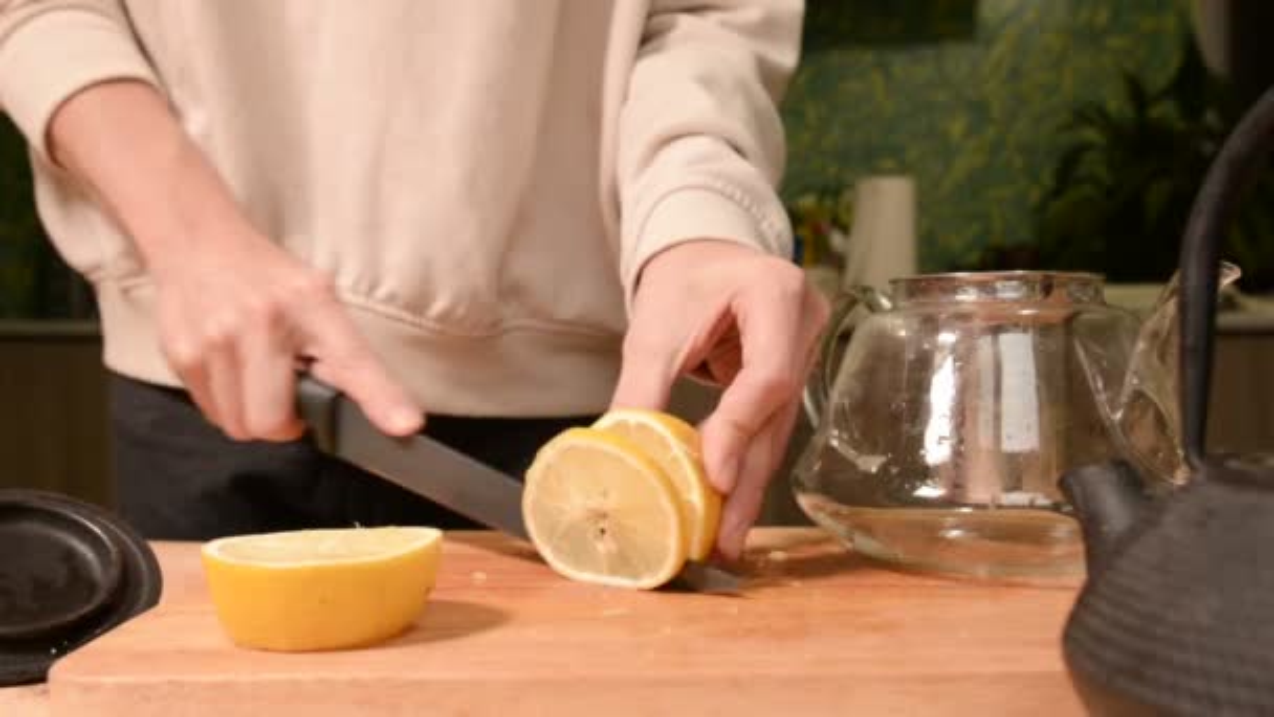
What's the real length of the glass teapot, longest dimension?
20.5 cm
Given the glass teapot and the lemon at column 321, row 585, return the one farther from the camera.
the glass teapot
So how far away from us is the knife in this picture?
91.1 cm
